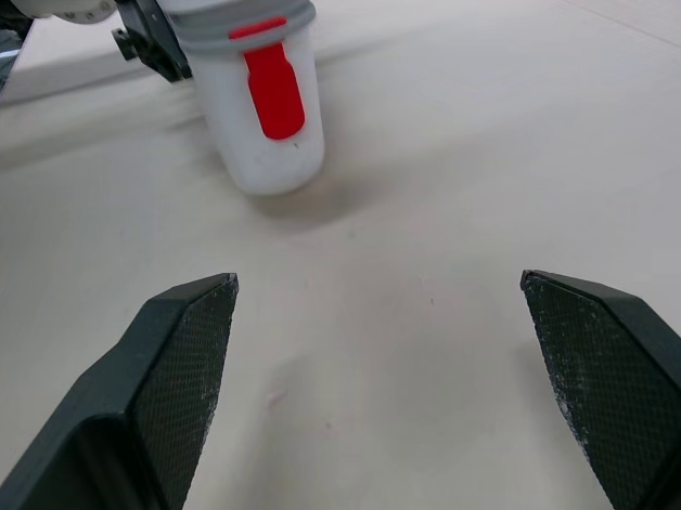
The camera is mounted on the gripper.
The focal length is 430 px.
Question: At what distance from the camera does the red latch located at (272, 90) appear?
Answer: 15 cm

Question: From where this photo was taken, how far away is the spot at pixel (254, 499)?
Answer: 10 cm

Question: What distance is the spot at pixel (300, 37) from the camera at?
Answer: 15 cm

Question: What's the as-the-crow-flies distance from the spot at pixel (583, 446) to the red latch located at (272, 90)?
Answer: 14 cm

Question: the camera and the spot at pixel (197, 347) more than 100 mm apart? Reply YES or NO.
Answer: NO

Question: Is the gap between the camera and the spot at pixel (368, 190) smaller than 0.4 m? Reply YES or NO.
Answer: YES

